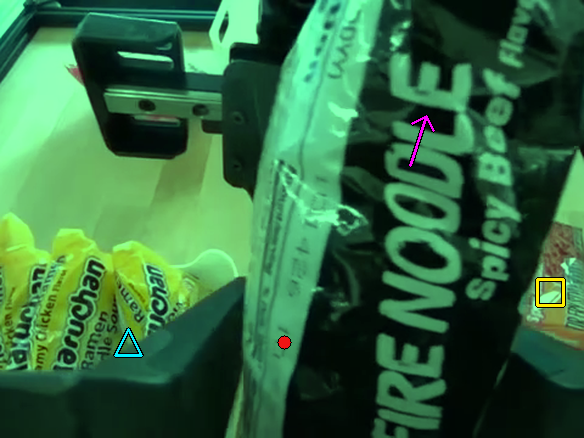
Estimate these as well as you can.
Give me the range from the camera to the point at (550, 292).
294 mm
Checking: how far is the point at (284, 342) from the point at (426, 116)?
42 mm
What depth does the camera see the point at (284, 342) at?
66 mm
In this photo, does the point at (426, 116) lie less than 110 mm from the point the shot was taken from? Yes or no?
yes
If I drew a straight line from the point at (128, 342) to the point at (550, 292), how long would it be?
303 mm
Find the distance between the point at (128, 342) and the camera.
243 mm
